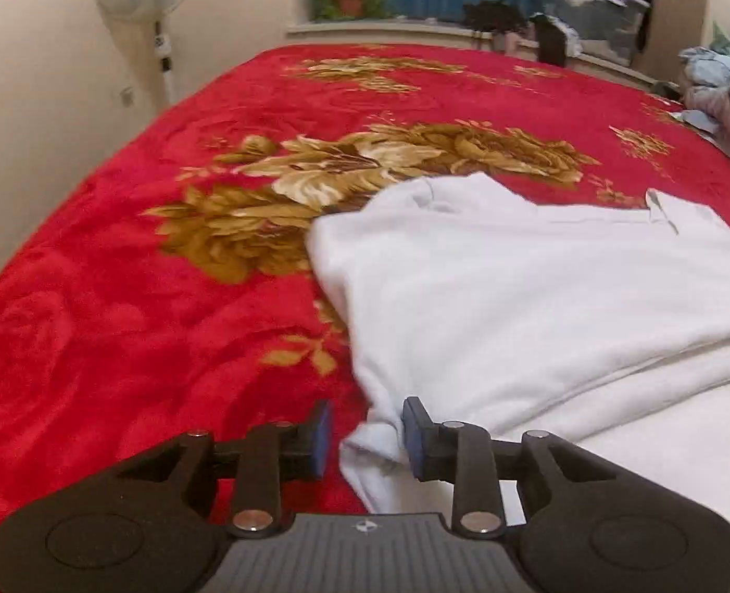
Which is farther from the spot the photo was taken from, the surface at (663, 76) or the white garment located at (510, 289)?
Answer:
The surface at (663, 76).
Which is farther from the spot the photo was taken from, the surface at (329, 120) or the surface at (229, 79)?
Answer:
The surface at (229, 79).
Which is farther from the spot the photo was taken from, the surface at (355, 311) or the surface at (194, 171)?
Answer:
The surface at (194, 171).
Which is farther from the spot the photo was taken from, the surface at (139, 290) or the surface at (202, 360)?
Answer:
The surface at (139, 290).
